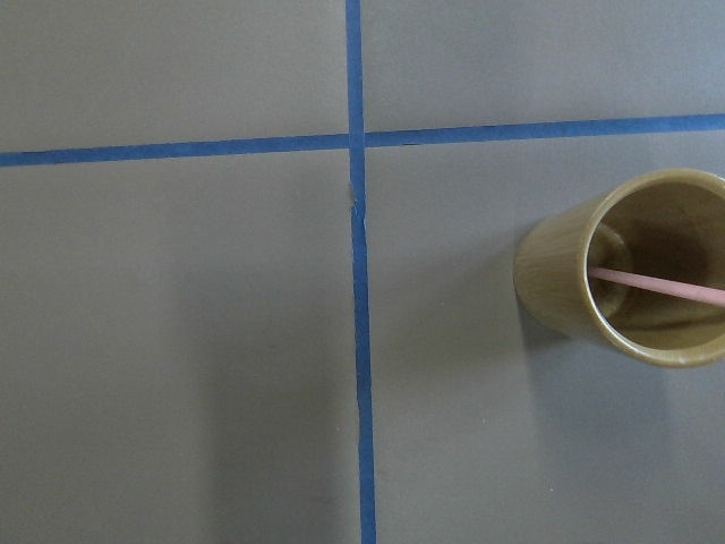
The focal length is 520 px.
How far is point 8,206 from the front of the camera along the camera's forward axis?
1.222 ft

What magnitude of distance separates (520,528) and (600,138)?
26.4cm

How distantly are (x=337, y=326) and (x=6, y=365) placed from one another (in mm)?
239

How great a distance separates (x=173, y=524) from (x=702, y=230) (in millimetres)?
372

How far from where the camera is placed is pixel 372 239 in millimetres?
355

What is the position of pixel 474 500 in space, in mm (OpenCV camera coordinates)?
(74, 154, 350)

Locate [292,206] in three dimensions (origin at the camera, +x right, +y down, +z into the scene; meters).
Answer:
(-0.049, -0.044, 0.359)

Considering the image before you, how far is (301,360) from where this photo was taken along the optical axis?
14.11 inches

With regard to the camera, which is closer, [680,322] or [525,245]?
[680,322]

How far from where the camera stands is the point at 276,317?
0.36 meters

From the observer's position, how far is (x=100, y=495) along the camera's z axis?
368 millimetres

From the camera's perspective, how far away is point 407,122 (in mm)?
354

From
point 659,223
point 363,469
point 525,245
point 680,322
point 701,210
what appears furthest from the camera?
point 363,469

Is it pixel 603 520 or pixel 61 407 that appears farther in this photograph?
pixel 61 407

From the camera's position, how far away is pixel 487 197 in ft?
1.15

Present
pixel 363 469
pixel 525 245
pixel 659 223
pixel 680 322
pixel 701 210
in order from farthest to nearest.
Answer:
pixel 363 469 > pixel 525 245 > pixel 659 223 > pixel 680 322 > pixel 701 210

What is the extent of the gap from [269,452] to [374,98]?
25.3 cm

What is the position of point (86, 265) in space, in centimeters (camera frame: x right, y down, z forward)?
(-19.5, -0.3, 36.9)

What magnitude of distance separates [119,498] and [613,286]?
1.195 feet

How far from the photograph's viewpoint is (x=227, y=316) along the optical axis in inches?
14.25

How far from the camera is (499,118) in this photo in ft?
1.15

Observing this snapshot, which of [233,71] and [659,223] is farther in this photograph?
[233,71]

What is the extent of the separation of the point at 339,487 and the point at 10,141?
0.34 m
